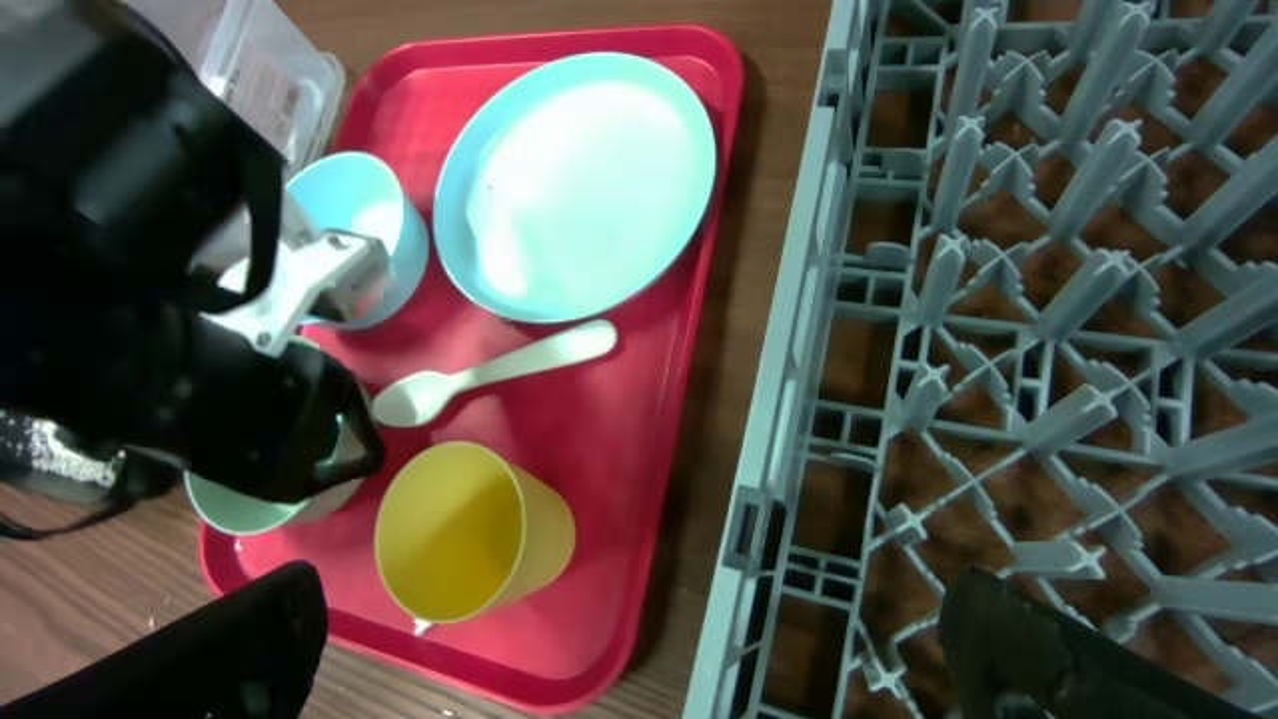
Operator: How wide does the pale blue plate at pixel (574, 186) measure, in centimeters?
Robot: approximately 18.6 centimeters
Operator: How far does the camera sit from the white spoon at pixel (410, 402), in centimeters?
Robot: approximately 39.3 centimeters
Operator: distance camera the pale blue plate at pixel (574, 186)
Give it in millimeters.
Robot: approximately 413 millimeters
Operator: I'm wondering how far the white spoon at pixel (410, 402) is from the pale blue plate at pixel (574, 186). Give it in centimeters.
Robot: approximately 16.9 centimeters
